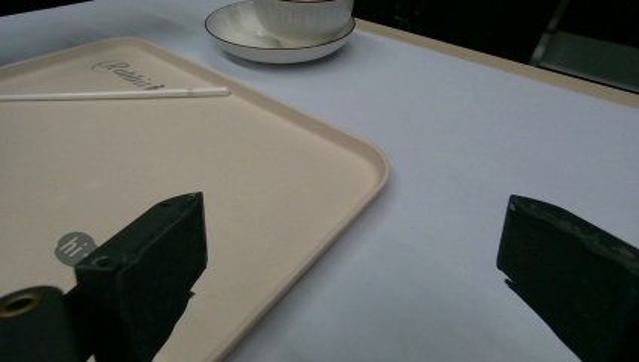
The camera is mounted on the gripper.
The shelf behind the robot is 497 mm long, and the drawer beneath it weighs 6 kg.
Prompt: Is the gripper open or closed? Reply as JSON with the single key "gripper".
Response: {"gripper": "open"}

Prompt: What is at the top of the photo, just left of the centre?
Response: It is a white cup on a saucer.

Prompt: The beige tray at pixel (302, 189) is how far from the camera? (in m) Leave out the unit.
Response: 0.227

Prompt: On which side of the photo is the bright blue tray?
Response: The tray is beige rather than bright blue, and it is on the left side.

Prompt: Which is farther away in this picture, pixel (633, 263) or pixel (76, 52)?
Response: pixel (76, 52)

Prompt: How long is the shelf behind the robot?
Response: 497 mm

